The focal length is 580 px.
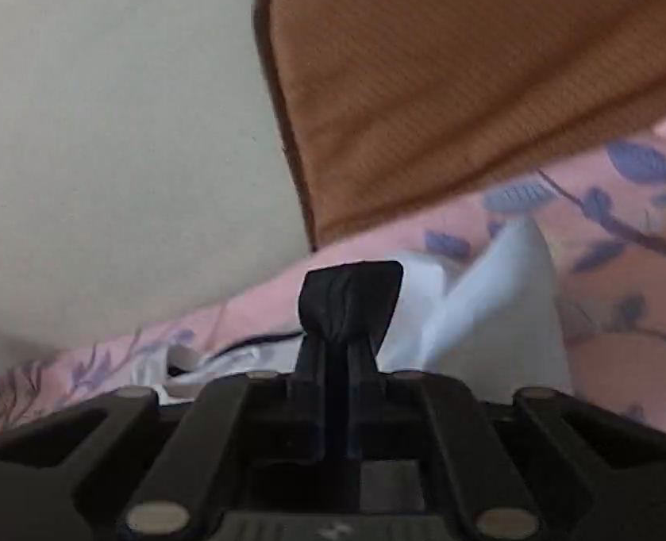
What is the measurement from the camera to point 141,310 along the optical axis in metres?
0.513

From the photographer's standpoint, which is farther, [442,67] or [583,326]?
[442,67]

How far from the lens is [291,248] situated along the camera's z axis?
17.39 inches

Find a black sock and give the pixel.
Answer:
(351, 291)

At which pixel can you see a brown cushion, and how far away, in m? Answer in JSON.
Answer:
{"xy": [537, 41], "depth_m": 0.301}

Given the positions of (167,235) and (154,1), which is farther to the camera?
(167,235)

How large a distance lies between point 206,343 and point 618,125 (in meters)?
0.314

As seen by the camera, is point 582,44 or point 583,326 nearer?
point 583,326

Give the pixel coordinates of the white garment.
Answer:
[506, 303]

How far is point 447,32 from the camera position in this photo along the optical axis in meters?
0.310

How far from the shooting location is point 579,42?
11.65 inches

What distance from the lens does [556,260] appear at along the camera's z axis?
0.256 meters

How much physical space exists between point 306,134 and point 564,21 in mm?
175

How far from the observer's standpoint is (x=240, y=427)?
85mm

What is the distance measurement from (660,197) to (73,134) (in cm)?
39.9

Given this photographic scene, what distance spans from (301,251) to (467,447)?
0.372m

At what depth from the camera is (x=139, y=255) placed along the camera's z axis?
475 mm

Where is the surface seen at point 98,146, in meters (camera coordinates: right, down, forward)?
(-0.180, -0.092, 0.418)

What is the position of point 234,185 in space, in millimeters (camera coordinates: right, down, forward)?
(-71, -61, 417)

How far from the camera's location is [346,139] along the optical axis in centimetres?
36.5
